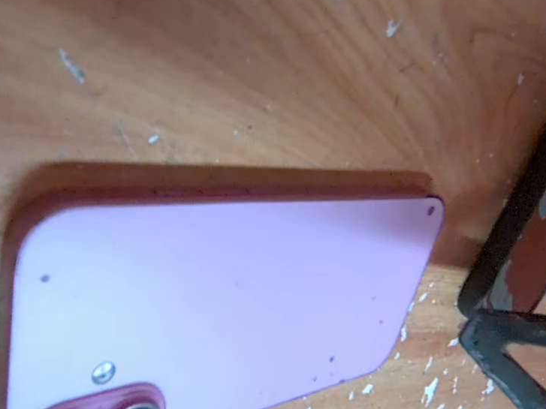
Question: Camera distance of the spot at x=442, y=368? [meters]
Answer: The spot at x=442, y=368 appears at a camera distance of 0.266 meters.

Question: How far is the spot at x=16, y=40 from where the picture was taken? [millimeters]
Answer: Along the camera's viewing axis, the spot at x=16, y=40 is 85 millimeters out.

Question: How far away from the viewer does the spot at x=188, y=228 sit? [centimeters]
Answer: The spot at x=188, y=228 sits 11.6 centimeters from the camera.

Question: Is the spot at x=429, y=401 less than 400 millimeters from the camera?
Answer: Yes.

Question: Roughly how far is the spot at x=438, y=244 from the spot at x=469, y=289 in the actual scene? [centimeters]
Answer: The 3D distance between the spot at x=438, y=244 and the spot at x=469, y=289 comes to 4.3 centimeters.

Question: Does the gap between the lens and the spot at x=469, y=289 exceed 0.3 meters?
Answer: No.

